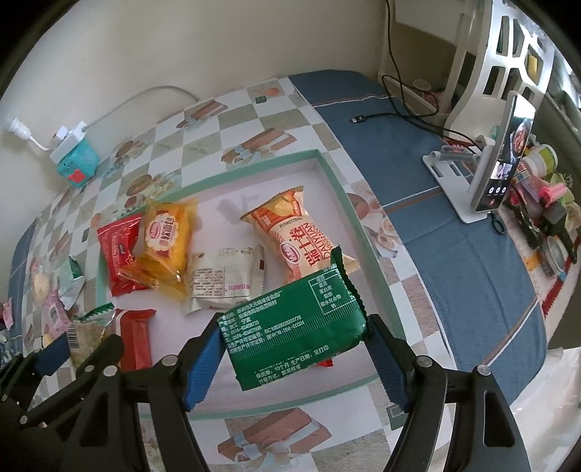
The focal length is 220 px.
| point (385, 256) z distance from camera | 0.210 metres |
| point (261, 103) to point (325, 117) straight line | 0.126 metres |
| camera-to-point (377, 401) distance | 0.157 metres |
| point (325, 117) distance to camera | 0.301 metres |
